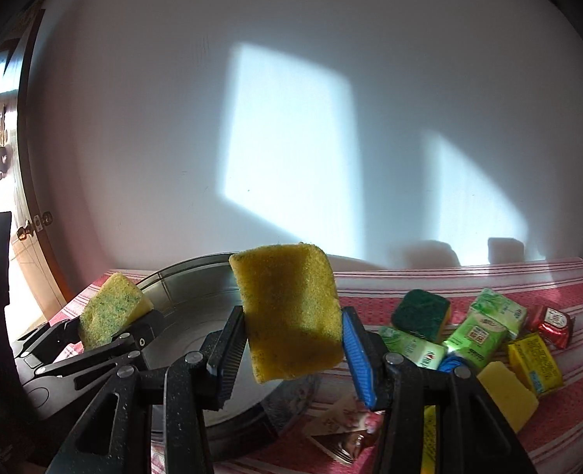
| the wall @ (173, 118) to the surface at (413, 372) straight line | 43.8 centimeters |
